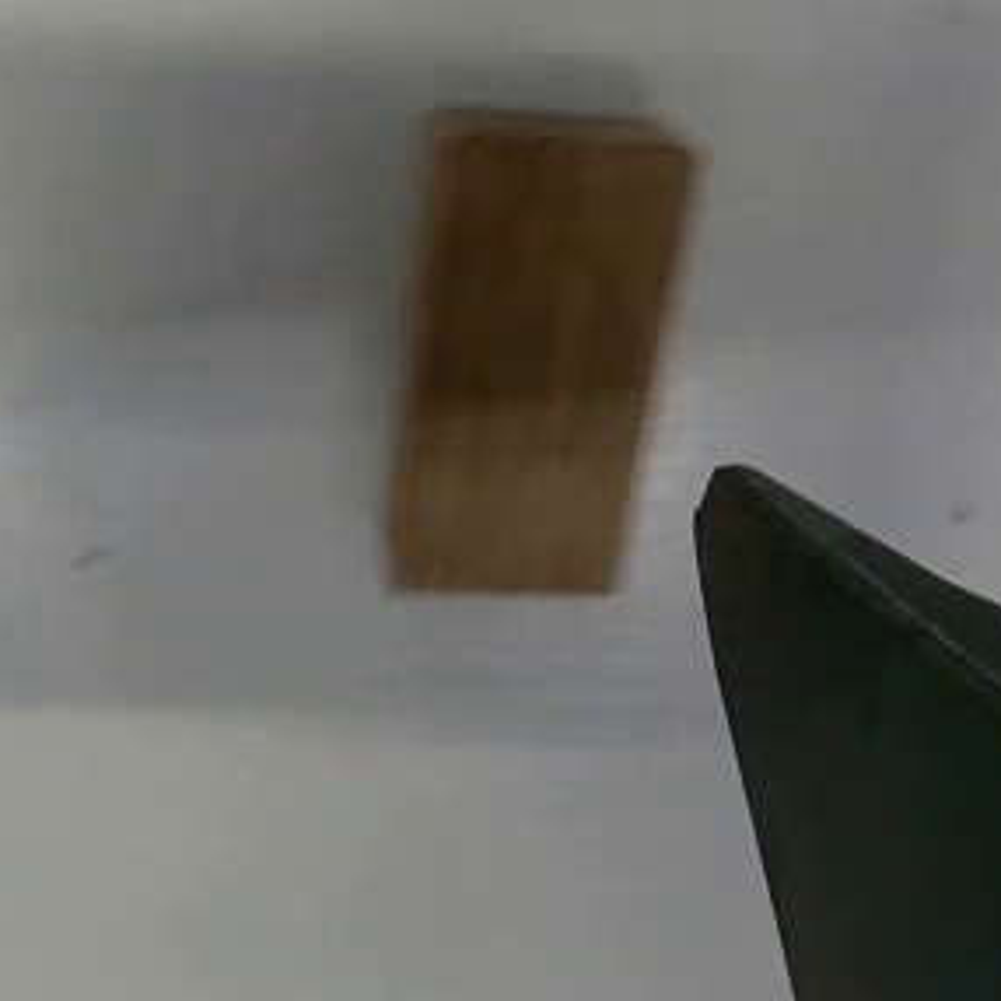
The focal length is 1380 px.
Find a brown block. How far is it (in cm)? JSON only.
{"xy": [551, 211], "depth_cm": 15.1}
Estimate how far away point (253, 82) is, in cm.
15.9
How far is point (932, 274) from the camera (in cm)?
17.8
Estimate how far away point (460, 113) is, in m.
0.159
